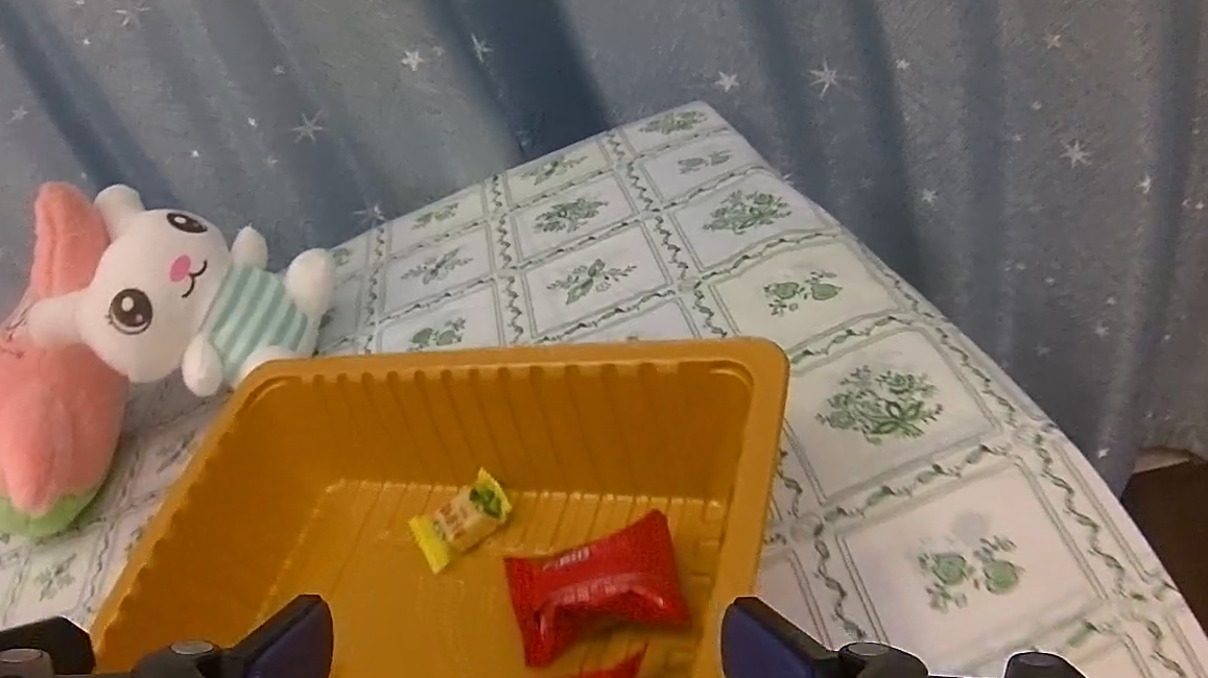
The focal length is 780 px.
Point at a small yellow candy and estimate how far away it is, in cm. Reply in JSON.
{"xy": [458, 518], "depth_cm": 34.2}
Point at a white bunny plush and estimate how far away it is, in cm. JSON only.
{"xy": [184, 306], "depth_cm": 45.3}
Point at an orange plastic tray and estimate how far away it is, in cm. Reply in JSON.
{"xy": [529, 380], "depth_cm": 31.6}
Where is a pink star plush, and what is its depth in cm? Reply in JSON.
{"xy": [34, 411], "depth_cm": 42.5}
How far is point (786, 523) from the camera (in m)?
0.296
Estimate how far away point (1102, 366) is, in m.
0.691
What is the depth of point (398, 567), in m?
0.354
